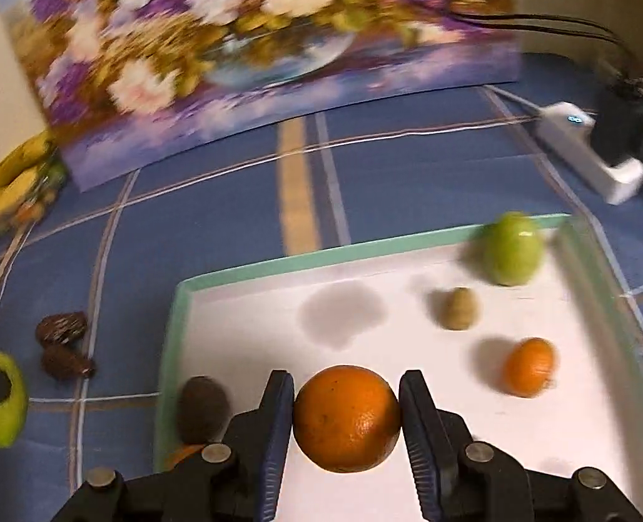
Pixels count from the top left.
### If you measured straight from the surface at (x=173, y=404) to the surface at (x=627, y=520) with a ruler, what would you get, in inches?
9.5 in

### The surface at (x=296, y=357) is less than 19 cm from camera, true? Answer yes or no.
no

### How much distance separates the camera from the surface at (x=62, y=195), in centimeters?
Its depth is about 46.5 cm.

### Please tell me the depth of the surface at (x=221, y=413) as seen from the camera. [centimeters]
I'd estimate 21.5 cm.

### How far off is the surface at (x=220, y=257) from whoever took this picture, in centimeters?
Looks like 31.1 cm.

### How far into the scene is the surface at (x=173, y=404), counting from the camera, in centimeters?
I'd say 22.3 cm.

